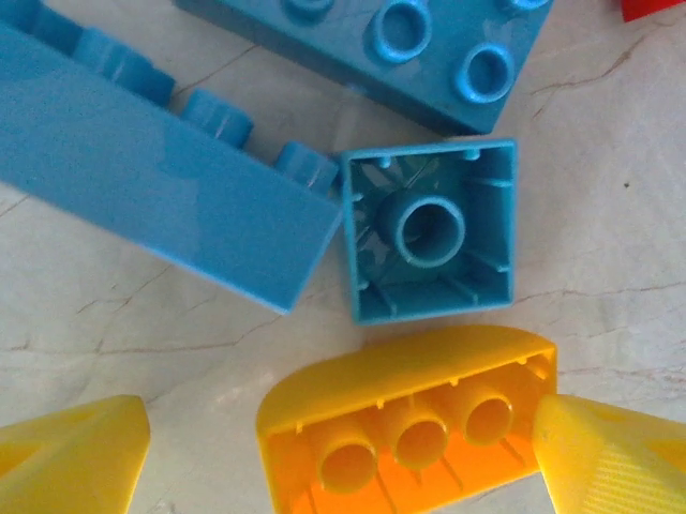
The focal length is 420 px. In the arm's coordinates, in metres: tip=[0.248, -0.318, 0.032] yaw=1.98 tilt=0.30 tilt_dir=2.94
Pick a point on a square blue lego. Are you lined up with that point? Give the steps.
Square blue lego: pixel (456, 181)
Where the gripper would land: (340, 417)
Offset right in the picture ≈ 0.027 m
Offset up in the picture ≈ 0.052 m
Picture right, in the arm's axes = (cos(yaw), sin(yaw)) = (cos(1.98), sin(1.98)) = (-0.398, 0.917)
Picture up, in the arm's axes = (-sin(yaw), cos(yaw)) = (-0.917, -0.398)
Move = offset right × picture right + offset up × picture up = 0.027 × (-0.398, 0.917) + 0.052 × (-0.917, -0.398) = (-0.058, 0.004) m
Target = tip + move = (0.248, -0.318) + (-0.058, 0.004) = (0.190, -0.314) m
Distance to move = √((-0.058)² + 0.004²) = 0.058 m
Lined up (within 0.02 m)? 0.058 ≥ 0.02, so no
